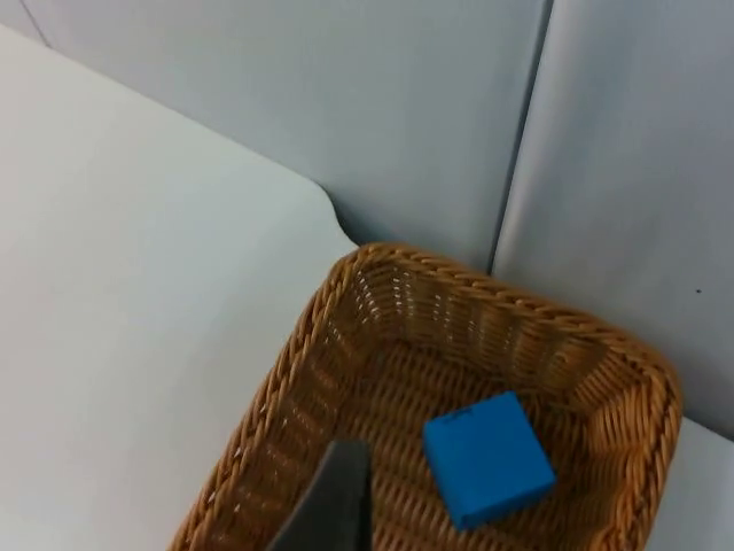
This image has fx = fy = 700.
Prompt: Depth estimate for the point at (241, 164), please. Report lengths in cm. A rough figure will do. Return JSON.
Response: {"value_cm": 51}

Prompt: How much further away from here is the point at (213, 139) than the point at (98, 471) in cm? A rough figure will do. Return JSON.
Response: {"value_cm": 10}

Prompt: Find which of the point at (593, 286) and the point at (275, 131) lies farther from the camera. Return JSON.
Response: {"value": "point at (275, 131)"}

